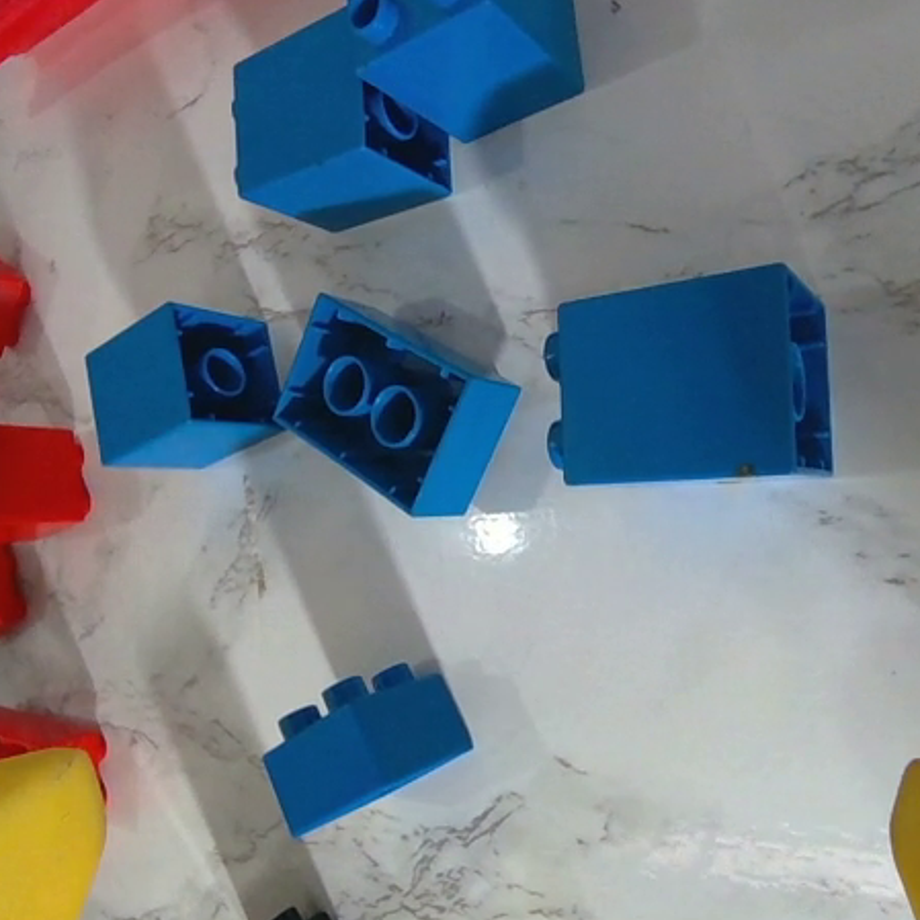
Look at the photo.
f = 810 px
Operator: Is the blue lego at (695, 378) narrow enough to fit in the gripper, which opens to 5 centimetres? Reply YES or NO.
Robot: YES
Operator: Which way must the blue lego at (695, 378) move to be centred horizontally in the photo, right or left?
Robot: left
